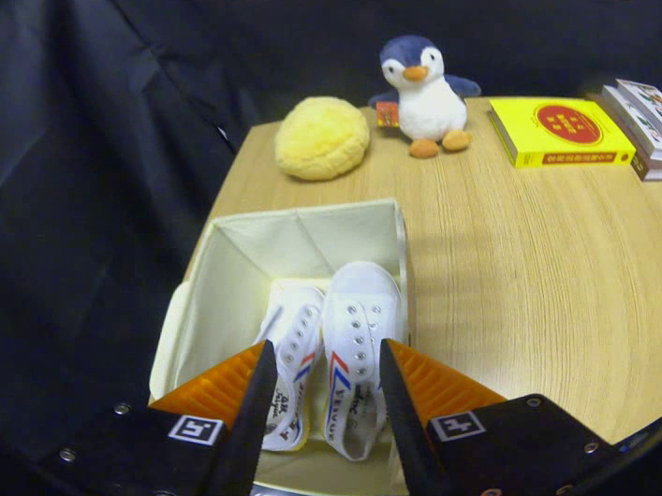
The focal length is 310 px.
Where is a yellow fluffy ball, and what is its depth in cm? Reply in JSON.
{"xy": [323, 138], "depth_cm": 45.9}
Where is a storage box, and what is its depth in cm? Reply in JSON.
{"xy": [202, 296], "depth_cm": 27.1}
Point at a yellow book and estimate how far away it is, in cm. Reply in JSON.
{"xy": [563, 133], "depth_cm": 39.7}
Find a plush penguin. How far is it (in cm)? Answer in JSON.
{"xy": [425, 96], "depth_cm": 43.8}
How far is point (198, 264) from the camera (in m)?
0.28
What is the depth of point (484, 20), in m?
0.46
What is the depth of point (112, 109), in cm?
67.0
